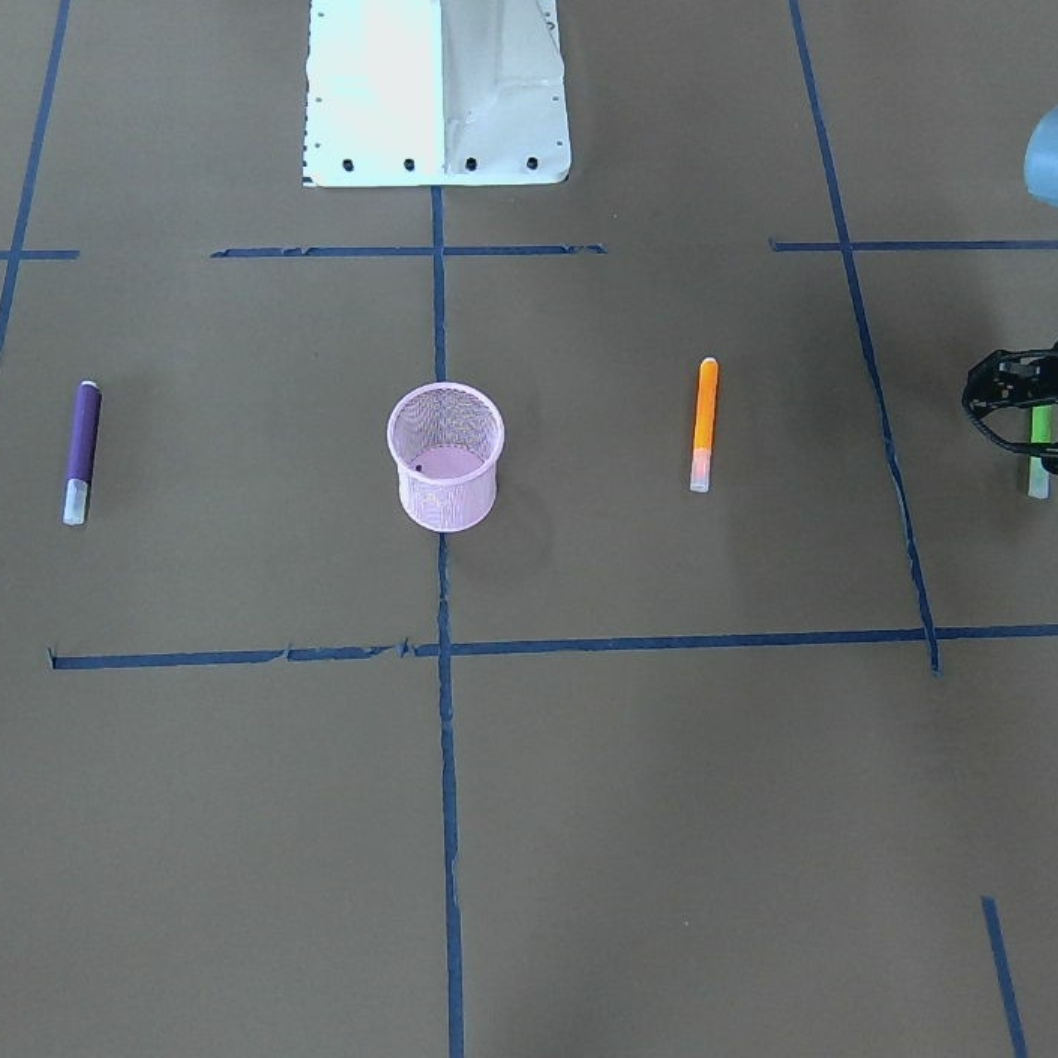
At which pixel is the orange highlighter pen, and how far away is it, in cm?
(706, 425), 92.1 cm
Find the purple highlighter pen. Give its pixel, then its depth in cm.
(87, 408), 89.9 cm
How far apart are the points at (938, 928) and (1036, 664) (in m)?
0.235
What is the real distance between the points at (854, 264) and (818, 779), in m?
0.507
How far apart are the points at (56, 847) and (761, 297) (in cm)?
76.7
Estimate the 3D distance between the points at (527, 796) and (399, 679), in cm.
13.5
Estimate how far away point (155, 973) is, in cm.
73.2
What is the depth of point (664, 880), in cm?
77.3
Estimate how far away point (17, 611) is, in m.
0.835
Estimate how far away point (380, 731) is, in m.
0.807
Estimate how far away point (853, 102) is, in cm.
110.1
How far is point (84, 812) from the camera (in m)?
0.775
